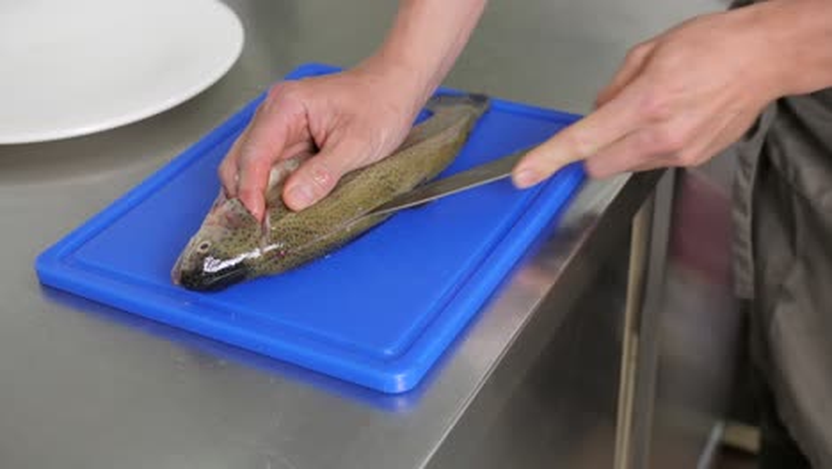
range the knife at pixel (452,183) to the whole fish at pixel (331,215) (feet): 0.3
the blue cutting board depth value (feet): 3.7
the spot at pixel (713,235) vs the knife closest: knife
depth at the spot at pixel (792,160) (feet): 4.6
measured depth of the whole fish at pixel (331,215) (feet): 3.8
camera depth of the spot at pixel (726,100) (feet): 4.0
